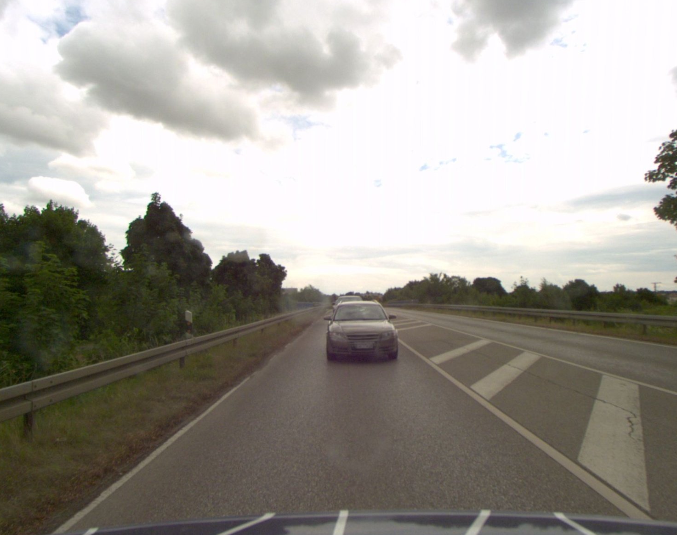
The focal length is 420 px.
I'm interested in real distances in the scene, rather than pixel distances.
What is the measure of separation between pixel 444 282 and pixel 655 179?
145 feet

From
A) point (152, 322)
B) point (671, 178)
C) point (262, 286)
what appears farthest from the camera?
point (262, 286)

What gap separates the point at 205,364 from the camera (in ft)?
29.7

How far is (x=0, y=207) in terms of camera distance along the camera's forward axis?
1029 inches

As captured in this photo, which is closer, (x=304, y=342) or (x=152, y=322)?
(x=152, y=322)

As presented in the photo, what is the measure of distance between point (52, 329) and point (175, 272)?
775 inches

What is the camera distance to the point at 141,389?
268 inches

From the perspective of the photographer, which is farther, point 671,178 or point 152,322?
point 671,178

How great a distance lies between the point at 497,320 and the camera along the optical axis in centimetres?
2375

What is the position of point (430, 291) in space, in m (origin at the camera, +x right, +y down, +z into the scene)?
(12.51, 3.40, 56.50)

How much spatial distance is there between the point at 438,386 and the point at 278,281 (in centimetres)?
4627

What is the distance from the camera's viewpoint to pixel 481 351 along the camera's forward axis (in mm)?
11701

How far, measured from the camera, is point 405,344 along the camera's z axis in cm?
1385

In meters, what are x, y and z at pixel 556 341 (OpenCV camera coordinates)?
(7.14, 2.43, 13.43)

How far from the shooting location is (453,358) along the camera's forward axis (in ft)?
34.6

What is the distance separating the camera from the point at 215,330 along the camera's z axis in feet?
49.5

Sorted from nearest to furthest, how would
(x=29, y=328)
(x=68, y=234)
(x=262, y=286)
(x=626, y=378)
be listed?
(x=29, y=328)
(x=626, y=378)
(x=68, y=234)
(x=262, y=286)

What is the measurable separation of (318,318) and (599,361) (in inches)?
969

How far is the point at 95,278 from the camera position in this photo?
27270 mm

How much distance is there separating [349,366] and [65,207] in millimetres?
28107

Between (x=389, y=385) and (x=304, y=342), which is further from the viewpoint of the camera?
(x=304, y=342)

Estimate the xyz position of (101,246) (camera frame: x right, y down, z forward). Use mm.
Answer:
(-15575, -1304, 27955)

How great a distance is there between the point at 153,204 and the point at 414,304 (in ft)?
132
